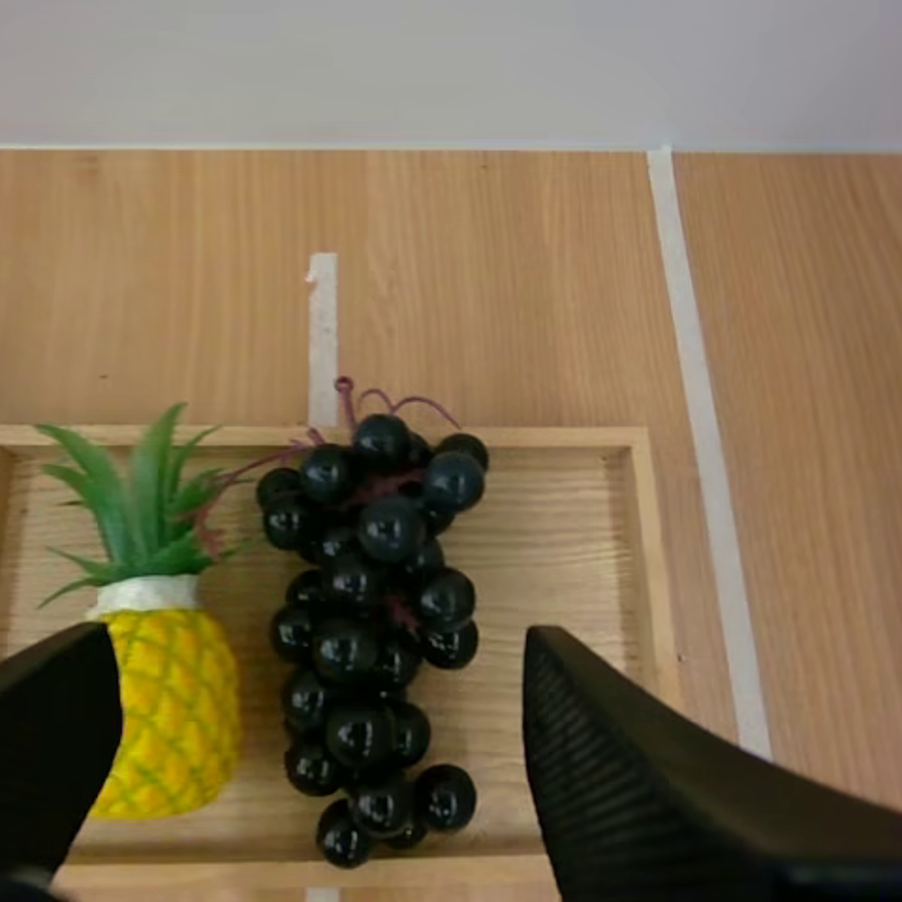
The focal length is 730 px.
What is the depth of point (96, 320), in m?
0.319
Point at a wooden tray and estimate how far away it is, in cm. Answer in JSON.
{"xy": [559, 545], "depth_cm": 28.7}
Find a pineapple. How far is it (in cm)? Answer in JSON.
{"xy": [179, 684], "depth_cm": 21.9}
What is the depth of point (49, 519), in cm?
28.4
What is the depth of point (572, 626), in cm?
27.9
